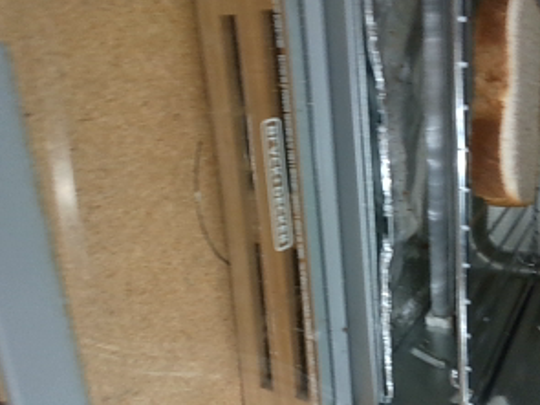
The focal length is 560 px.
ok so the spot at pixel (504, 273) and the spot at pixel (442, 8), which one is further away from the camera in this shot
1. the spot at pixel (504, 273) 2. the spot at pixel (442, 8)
1

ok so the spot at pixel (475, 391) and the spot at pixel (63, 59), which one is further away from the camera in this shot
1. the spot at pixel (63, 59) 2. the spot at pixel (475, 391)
2

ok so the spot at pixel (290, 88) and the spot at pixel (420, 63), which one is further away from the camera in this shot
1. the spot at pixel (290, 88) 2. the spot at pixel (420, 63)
2

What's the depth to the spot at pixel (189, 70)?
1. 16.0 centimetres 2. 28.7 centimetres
2

